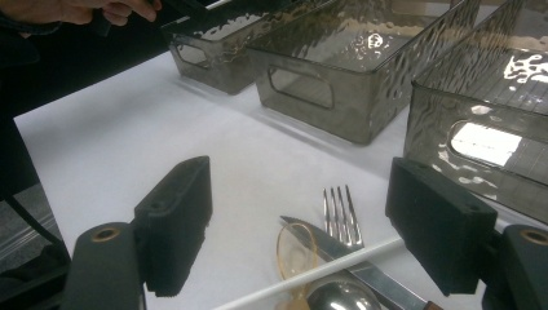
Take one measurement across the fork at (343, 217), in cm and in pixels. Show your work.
True size ≈ 2.3 cm
Endpoints: (325, 223), (355, 215)
Size in pixels = √((355 - 325)² + (223 - 215)²) = 31 px
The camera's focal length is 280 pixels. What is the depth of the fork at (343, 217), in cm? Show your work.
Distance from the camera = focal length · true size / size in pixels = 280 · 2.3 / 31 = 20.8 cm
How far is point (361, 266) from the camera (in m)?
0.18
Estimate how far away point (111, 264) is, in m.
0.06
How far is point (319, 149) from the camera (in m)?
0.28
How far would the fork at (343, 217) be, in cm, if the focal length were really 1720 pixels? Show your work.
Distance from the camera = focal length · true size / size in pixels = 1720 · 2.3 / 31 = 127.6 cm
